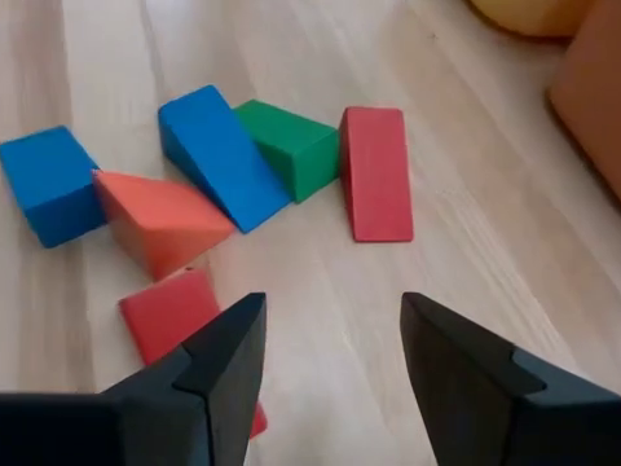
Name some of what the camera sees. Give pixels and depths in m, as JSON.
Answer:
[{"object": "flat red bar", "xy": [375, 171], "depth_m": 0.195}]

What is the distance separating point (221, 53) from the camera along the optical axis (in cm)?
24.2

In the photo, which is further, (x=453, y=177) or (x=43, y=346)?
(x=453, y=177)

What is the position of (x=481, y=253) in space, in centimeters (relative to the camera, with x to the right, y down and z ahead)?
(8.1, 0.9, 20.2)

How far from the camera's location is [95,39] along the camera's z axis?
0.227 m

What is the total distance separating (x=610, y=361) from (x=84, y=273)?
220 millimetres

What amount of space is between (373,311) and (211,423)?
0.119 metres

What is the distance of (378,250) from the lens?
190 mm

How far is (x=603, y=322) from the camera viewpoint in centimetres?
19.4

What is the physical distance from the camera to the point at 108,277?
0.157 m

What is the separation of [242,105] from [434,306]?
0.513 ft

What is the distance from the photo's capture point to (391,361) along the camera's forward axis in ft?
0.535

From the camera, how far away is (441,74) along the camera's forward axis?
0.901 feet

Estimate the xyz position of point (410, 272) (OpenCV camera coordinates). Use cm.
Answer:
(4.4, 1.7, 18.8)

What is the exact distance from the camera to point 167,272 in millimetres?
156

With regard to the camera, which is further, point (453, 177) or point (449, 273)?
point (453, 177)

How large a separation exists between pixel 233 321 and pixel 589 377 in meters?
0.166

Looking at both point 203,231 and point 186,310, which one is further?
point 203,231
